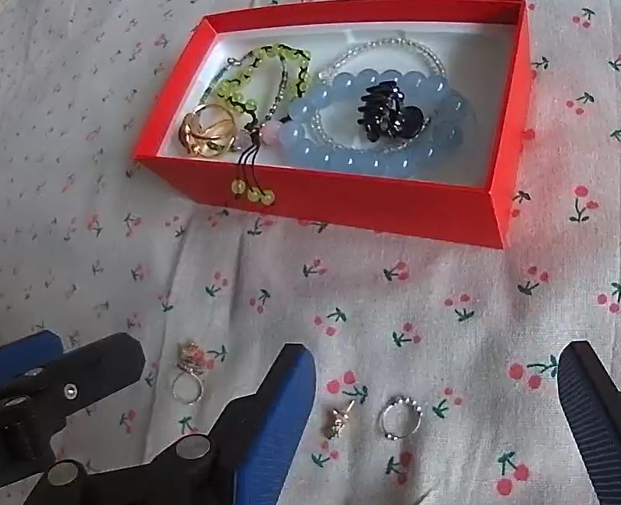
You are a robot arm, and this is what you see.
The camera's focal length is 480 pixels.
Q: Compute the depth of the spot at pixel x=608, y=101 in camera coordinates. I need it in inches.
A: 7.5
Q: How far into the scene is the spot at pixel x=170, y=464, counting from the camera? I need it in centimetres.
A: 7.9
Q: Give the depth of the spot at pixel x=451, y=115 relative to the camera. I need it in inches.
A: 7.2
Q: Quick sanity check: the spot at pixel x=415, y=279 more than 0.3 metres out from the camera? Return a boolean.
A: False
